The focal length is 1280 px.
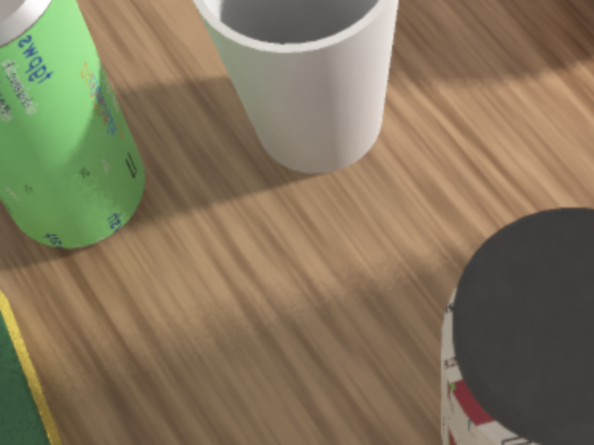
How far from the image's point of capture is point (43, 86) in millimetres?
389

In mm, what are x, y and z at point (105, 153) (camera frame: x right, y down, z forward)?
(-65, -23, 440)

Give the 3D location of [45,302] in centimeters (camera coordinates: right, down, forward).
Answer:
(-9.3, 2.9, 47.2)

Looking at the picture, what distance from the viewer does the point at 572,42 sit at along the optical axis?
0.500m

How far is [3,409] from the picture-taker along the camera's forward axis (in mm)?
420

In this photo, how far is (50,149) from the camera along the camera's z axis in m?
0.415

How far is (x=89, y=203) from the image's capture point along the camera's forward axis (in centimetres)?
45.2

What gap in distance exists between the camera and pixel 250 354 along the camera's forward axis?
17.89 inches

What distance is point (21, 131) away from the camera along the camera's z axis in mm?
402

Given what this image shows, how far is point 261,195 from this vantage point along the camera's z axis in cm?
48.3

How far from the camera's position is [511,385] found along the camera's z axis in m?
0.335
